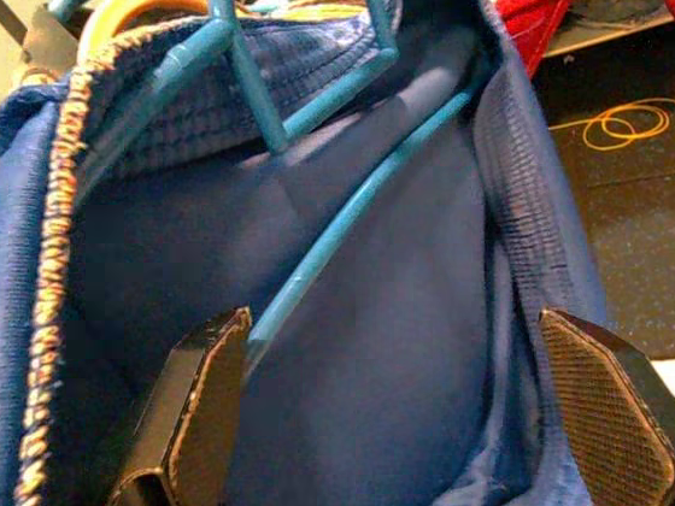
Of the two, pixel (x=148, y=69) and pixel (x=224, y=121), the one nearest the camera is pixel (x=148, y=69).
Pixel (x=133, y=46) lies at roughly 3.3 inches from the camera.
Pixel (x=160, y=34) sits 3.5 inches from the camera.
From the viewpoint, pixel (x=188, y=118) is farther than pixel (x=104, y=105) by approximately 1.0 inches.
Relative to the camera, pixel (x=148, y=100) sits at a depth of 3.4 inches.
